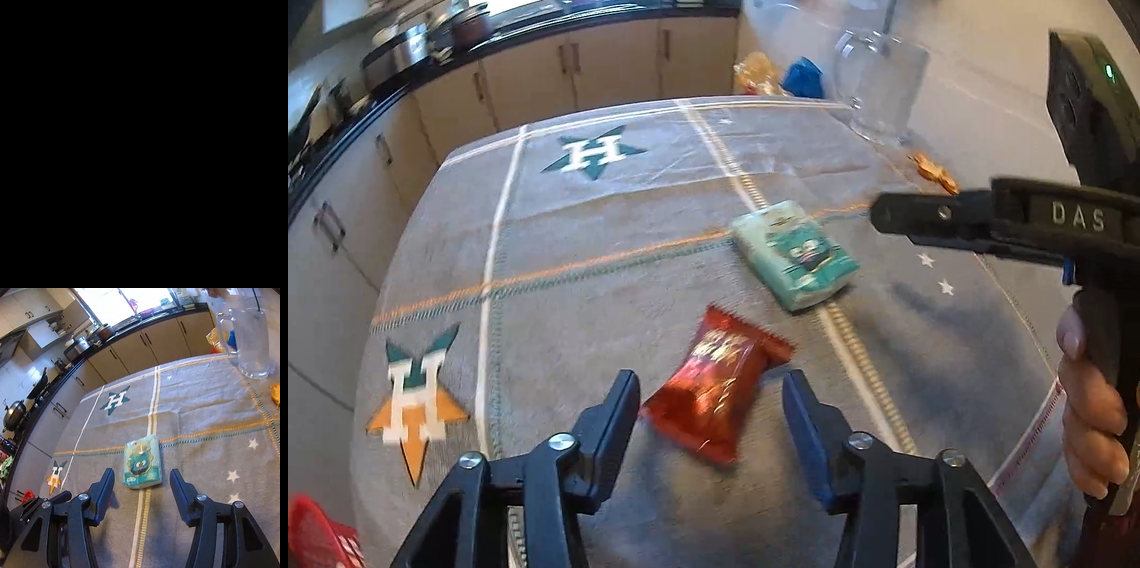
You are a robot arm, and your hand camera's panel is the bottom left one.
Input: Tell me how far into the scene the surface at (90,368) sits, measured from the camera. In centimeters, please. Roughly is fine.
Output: about 140 cm
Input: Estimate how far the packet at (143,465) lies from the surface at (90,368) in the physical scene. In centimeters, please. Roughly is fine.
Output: about 157 cm
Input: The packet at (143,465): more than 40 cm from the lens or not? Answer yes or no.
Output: no
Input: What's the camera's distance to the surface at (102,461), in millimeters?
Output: about 245 mm
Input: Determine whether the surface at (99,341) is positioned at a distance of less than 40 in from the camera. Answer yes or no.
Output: no
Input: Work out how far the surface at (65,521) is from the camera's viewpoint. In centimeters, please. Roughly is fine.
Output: about 6 cm
